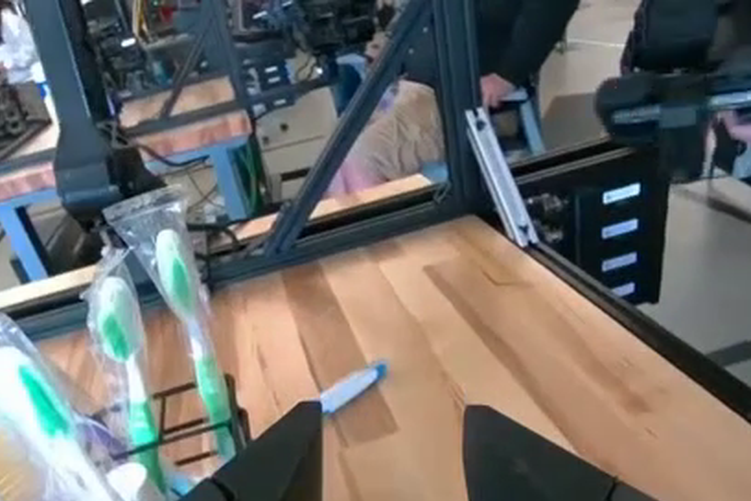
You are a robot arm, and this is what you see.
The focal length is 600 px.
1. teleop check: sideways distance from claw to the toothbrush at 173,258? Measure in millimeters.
left by 70 millimeters
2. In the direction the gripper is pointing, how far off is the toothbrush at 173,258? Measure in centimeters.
about 11.6 centimeters
